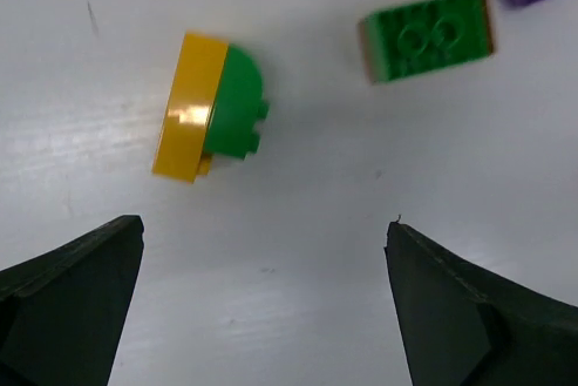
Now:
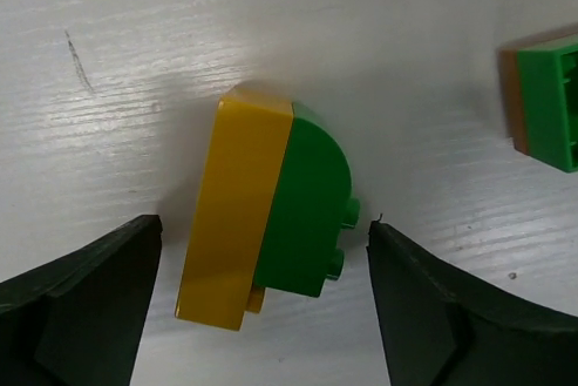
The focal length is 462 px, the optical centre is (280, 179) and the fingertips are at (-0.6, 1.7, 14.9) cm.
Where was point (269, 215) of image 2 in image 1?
[213, 106]
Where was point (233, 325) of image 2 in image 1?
[189, 179]
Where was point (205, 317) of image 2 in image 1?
[170, 173]
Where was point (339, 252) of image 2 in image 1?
[256, 134]
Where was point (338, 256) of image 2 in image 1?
[254, 136]
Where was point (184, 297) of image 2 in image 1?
[157, 159]
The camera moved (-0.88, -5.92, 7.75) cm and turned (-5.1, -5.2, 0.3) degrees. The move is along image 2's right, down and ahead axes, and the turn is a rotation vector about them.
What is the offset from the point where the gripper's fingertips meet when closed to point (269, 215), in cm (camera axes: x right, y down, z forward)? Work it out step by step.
Match in image 1: (213, 106)
Lens distortion: small
Without the rotation = (213, 106) rotated by (5.1, 5.2, -0.3) degrees = (254, 64)
Parallax in y = 64 - 215 = -151 px
Pixels from centre = 64 - 179 = -115 px
Depth = (focal length × move down - pixels from centre × move ahead) / parallax = (462 × (-5.92) - (-115) × 7.75) / (-151) = (-2735.04 - (-891.25)) / (-151) = -1843.79 / (-151) = 12.2 cm
Right of the camera = (x - centre x) × depth / focal length = (269 - 280) × 12.2 / 462 = -0.3 cm
Down from the camera = (y - centre y) × depth / focal length = (215 - 179) × 12.2 / 462 = 1.0 cm
From the fingertips = (right, down, depth) - fingertips = (-0.3, 1.0, 12.2) - (-0.6, 1.7, 14.9) = (0.3, -0.7, -2.7) cm
Between the fingers? no
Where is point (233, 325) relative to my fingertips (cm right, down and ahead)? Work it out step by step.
Match in image 1: (189, 179)
Lens distortion: small
Without the rotation = (189, 179) rotated by (5.1, 5.2, -0.3) degrees = (232, 138)
Parallax in y = 138 - 325 = -187 px
Pixels from centre = 138 - 179 = -41 px
Depth = (focal length × move down - pixels from centre × move ahead) / parallax = (462 × (-5.92) - (-41) × 7.75) / (-187) = (-2735.04 - (-317.75)) / (-187) = -2417.29 / (-187) = 12.9 cm
Right of the camera = (x - centre x) × depth / focal length = (233 - 280) × 12.9 / 462 = -1.3 cm
Down from the camera = (y - centre y) × depth / focal length = (325 - 179) × 12.9 / 462 = 4.1 cm
From the fingertips = (right, down, depth) - fingertips = (-1.3, 4.1, 12.9) - (-0.6, 1.7, 14.9) = (-0.7, 2.4, -2.0) cm
Between the fingers? maybe
